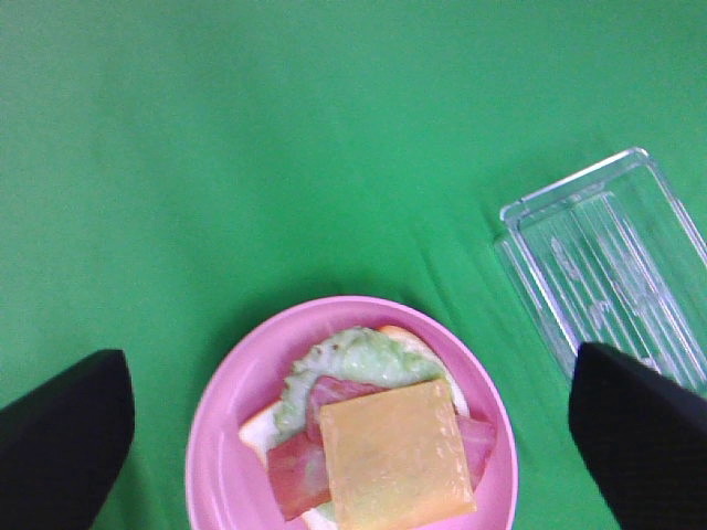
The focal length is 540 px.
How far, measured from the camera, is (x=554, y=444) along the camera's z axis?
398 millimetres

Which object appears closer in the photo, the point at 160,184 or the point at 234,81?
the point at 160,184

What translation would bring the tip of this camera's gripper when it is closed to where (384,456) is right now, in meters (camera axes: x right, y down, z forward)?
(0.021, 0.103, 0.222)

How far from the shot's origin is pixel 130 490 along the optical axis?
0.340 metres

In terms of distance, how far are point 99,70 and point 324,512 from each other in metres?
0.335

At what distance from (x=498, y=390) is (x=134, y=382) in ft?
0.825

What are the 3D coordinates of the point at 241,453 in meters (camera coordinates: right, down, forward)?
(-0.071, 0.137, 0.353)

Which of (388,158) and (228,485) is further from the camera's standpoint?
(388,158)

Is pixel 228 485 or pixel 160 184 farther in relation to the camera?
pixel 160 184

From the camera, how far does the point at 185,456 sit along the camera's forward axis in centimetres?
35.0

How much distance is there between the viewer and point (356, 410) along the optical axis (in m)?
0.344

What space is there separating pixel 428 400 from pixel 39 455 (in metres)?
0.292

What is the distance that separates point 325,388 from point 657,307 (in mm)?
279

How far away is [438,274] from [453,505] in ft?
0.508

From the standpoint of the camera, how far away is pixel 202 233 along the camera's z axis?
1.253ft

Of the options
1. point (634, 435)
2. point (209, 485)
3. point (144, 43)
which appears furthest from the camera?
point (144, 43)

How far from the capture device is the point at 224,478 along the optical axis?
34.4 cm

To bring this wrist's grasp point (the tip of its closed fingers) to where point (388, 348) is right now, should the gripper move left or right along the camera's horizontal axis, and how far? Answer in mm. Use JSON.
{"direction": "right", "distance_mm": 25}

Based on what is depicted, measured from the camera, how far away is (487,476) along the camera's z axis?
36.8 cm

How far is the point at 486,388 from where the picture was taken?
36.6 cm

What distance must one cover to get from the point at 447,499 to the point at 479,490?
0.041 meters

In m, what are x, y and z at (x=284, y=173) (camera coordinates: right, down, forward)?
(-0.050, -0.050, 0.403)

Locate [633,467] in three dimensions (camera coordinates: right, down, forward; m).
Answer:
(0.051, 0.041, 0.099)

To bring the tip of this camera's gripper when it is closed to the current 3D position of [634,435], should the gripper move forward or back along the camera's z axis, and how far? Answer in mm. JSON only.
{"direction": "back", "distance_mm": 22}

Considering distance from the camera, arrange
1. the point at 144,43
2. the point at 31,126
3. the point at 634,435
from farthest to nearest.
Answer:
1. the point at 144,43
2. the point at 31,126
3. the point at 634,435

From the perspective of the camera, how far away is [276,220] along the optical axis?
0.395 m

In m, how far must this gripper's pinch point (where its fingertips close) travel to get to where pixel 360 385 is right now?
0.240
